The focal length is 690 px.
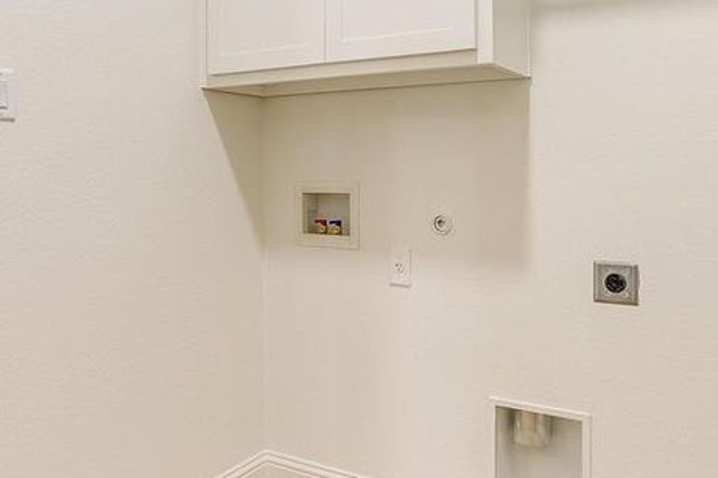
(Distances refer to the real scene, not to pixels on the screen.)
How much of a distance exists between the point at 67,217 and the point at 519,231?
120cm

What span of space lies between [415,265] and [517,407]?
492mm

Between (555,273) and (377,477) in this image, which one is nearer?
(555,273)

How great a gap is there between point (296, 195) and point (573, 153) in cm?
92

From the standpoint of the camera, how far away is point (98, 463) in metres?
1.88

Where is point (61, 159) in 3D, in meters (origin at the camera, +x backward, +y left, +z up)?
(-1.70, 0.74, 0.20)

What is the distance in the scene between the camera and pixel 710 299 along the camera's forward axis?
1.71 metres

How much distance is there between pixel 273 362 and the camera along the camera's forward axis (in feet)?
8.00

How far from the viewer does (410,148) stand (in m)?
2.10

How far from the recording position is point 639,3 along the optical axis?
5.66 ft

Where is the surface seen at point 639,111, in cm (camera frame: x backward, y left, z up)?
(-175, -71, 33)

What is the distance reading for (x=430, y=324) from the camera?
2.12 meters

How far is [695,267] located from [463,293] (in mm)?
623

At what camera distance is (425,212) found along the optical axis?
2095 millimetres

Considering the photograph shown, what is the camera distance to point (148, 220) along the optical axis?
6.43ft

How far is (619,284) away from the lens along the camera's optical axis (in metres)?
1.82

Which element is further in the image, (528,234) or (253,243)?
(253,243)

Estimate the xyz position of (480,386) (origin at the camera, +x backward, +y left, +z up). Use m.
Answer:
(-2.05, -0.35, -0.42)

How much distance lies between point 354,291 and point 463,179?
0.52 meters

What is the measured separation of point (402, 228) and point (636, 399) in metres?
0.79
